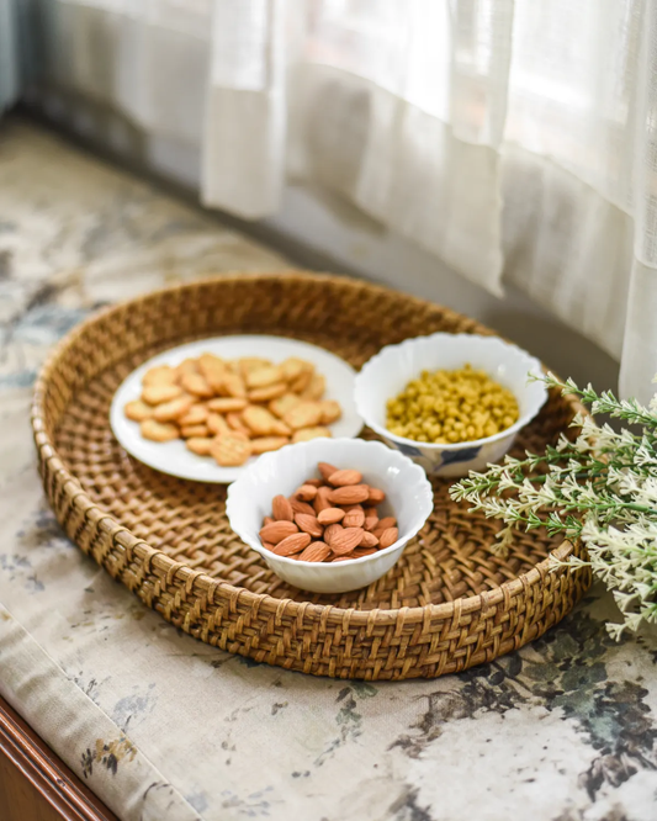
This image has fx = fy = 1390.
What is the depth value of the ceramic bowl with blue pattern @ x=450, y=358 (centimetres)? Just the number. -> 92.9
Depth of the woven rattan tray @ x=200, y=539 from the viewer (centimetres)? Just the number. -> 85.0
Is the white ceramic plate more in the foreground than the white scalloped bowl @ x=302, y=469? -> No
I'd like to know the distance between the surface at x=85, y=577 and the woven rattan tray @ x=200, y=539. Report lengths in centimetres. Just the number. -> 7.3
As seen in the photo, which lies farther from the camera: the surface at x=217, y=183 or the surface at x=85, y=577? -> surface at x=217, y=183
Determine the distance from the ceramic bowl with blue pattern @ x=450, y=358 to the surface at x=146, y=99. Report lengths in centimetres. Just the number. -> 40.8
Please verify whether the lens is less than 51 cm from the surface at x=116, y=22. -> No
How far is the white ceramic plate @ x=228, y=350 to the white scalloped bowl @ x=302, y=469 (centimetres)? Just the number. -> 18.8
